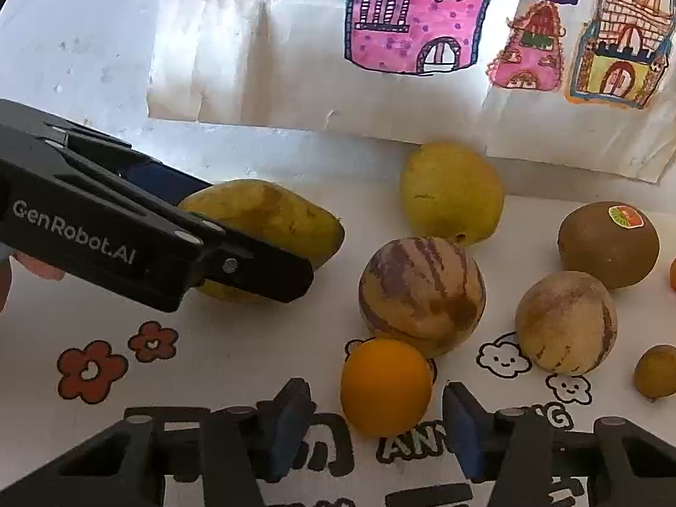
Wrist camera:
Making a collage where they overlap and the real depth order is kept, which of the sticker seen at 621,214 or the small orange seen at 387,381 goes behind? the sticker
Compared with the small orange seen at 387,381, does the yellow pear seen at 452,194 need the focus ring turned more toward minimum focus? no
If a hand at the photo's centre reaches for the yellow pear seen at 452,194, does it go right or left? right
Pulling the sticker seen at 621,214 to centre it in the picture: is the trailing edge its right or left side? right
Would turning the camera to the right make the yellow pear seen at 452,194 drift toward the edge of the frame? no
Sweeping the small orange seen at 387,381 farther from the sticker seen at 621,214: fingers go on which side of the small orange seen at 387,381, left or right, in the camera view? right
